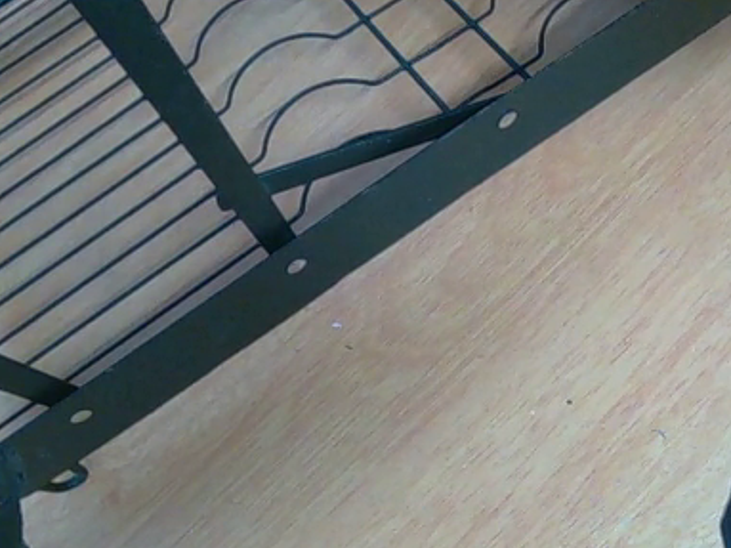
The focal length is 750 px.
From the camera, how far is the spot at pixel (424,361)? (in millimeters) ~314 millimeters.
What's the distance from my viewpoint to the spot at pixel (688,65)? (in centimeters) ~33.3 centimeters.
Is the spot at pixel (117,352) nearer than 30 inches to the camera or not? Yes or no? Yes.
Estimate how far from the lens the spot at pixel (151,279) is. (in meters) ~0.355 meters.
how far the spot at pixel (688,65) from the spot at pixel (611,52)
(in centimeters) ~7.1 centimeters.
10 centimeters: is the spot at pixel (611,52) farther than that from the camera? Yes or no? Yes.
